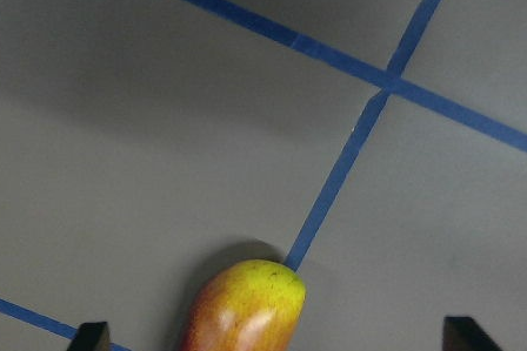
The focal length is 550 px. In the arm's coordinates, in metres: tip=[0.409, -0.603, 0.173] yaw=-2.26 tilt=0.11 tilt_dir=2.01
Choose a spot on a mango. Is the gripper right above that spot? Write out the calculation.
Mango: pixel (244, 315)
Going straight down, the gripper lands at: (265, 170)
Gap right in the picture ≈ -0.012 m
Gap up in the picture ≈ -0.068 m
Picture right, in the arm's axes = (cos(yaw), sin(yaw)) = (cos(-2.26), sin(-2.26)) = (-0.636, -0.772)
Picture up, in the arm's axes = (-sin(yaw), cos(yaw)) = (0.772, -0.636)
Move = gap right × picture right + gap up × picture up = -0.012 × (-0.636, -0.772) + (-0.068) × (0.772, -0.636) = (-0.045, 0.053) m
Goal = tip + move = (0.409, -0.603) + (-0.045, 0.053) = (0.364, -0.550) m
Length of the move = √((-0.045)² + 0.053²) = 0.070 m
Lined up (within 0.02 m)? 0.070 ≥ 0.02, so no
